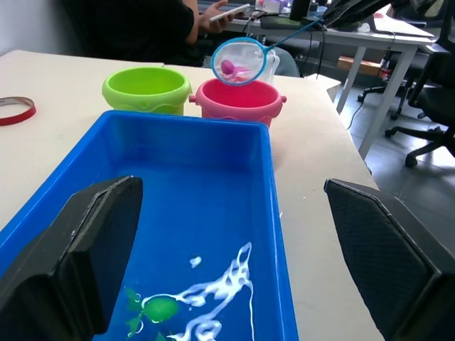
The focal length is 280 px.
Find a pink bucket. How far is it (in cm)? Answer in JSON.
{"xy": [254, 101], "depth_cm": 42.1}
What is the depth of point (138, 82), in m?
0.446
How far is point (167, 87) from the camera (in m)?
0.445
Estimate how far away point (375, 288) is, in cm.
7.1
